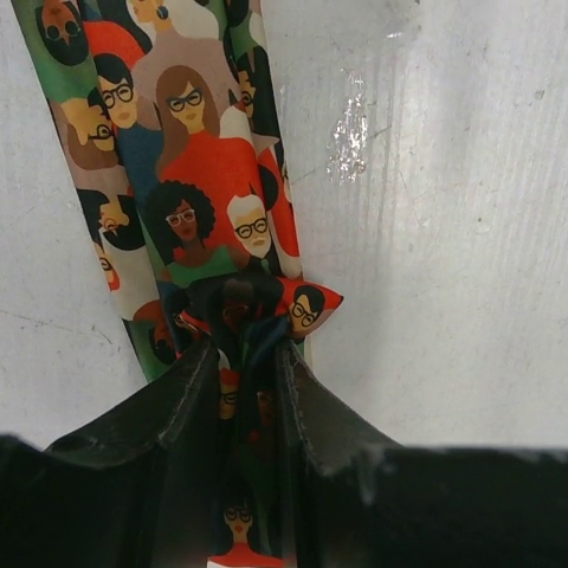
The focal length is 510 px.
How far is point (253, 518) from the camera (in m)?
0.14
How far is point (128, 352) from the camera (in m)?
0.16
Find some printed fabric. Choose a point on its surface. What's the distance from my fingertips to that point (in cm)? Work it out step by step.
Where the fingertips would meet: at (248, 348), depth: about 14.9 cm
Printed fabric: at (152, 65), depth: about 12.0 cm
Forward = object depth - fingertip depth = 12.0 - 14.9 = -2.9 cm
Right of the fingertips: about -2.2 cm
Down from the fingertips: about -7.0 cm
Straight-line distance = sqrt(forward^2 + right^2 + down^2) = sqrt((-2.9)^2 + (-2.2)^2 + (-7.0)^2) = 7.9 cm
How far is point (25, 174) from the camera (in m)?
0.14
